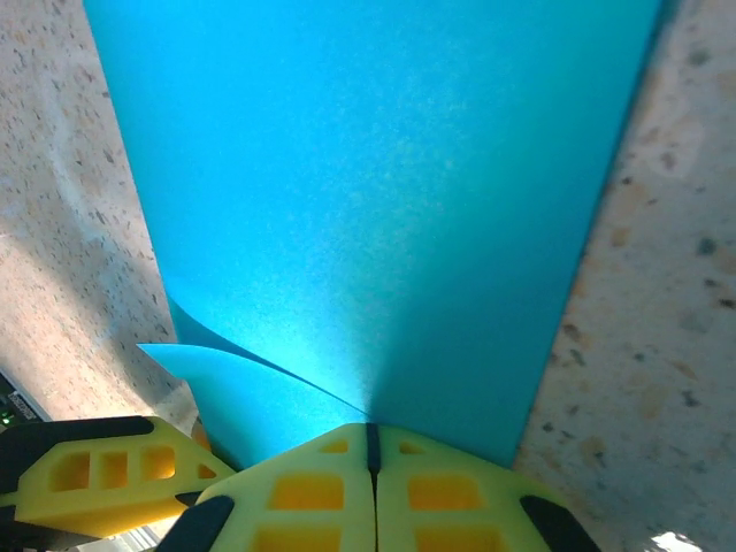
distance from camera to the spot at 220,392?
Answer: Seen from the camera, the spot at 220,392 lies at a depth of 5.2 inches.
distance from camera to the spot at 574,461?
Answer: Seen from the camera, the spot at 574,461 lies at a depth of 2.6 inches.
distance from camera to the spot at 113,33?
Answer: Seen from the camera, the spot at 113,33 lies at a depth of 3.5 inches.
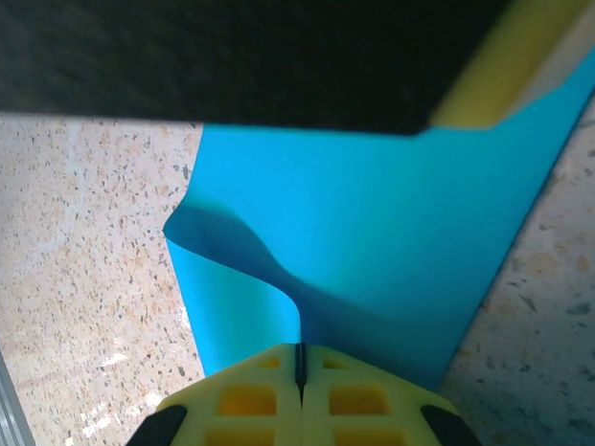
distance from camera to the spot at 436,301?
Answer: Seen from the camera, the spot at 436,301 lies at a depth of 3.0 inches.
distance from camera to the spot at 362,311?
Answer: Seen from the camera, the spot at 362,311 lies at a depth of 3.4 inches.
distance from camera to the spot at 474,156?
Answer: Seen from the camera, the spot at 474,156 lies at a depth of 2.8 inches.
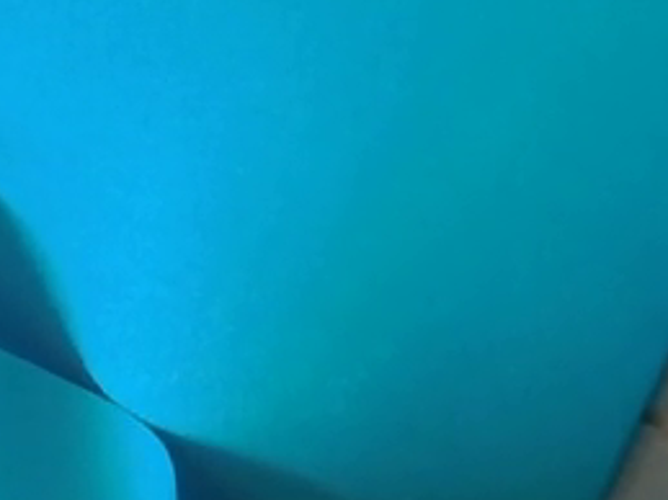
distance from camera to the spot at 540,202?
Answer: Seen from the camera, the spot at 540,202 lies at a depth of 2.9 inches.
distance from camera to the spot at 411,184?
Answer: Seen from the camera, the spot at 411,184 lies at a depth of 3.1 inches.
distance from camera to the spot at 442,320?
Answer: Seen from the camera, the spot at 442,320 lies at a depth of 3.1 inches.
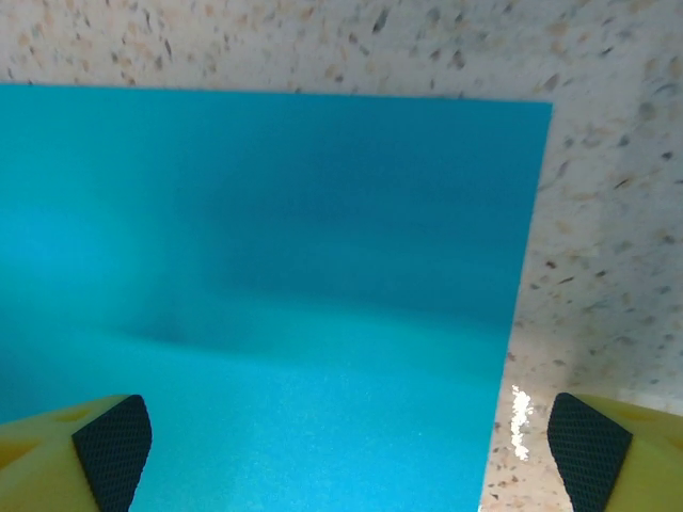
distance from camera to the spot at 1,257?
Answer: Seen from the camera, the spot at 1,257 lies at a depth of 4.6 inches.
distance from camera to the spot at 601,402?
Answer: Seen from the camera, the spot at 601,402 lies at a depth of 3.2 inches.
distance from camera to the spot at 504,243?
Answer: Seen from the camera, the spot at 504,243 lies at a depth of 3.6 inches.
